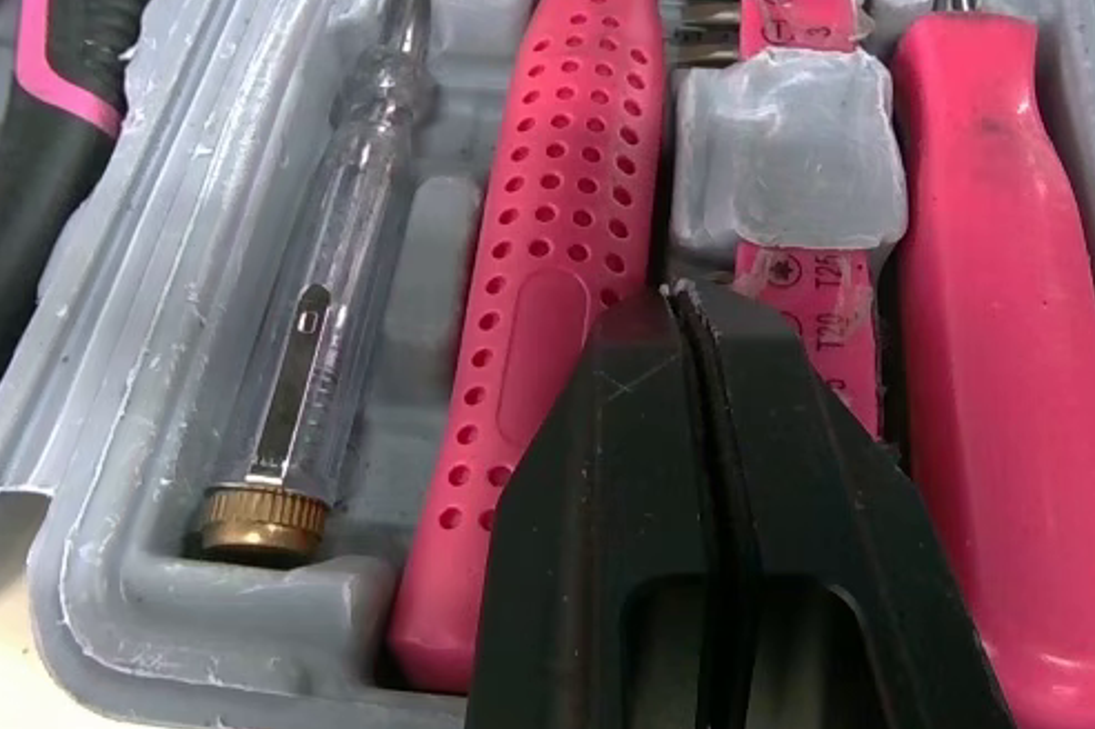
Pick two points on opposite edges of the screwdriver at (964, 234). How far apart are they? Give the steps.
True size ≈ 2.1 cm
Edge pixels: (897, 248), (1078, 212)
Apparent size = √((1078 - 897)² + (248 - 212)²) = 185 px
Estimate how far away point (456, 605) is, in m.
0.08
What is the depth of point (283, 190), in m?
0.11
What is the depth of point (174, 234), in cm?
10.4
